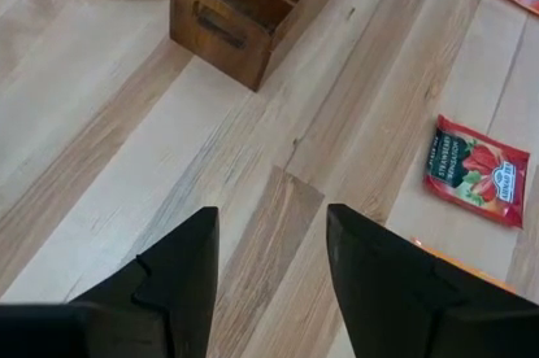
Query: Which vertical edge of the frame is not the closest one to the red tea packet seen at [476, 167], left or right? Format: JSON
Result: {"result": "left"}
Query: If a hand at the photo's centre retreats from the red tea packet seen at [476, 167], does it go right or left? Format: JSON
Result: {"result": "left"}
